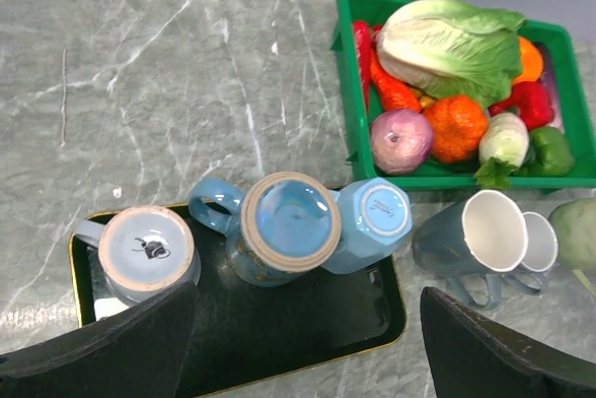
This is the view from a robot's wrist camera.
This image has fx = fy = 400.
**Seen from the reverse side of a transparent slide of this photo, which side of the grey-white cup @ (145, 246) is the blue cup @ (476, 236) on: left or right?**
left

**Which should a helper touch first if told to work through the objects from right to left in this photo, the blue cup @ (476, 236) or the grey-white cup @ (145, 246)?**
the blue cup

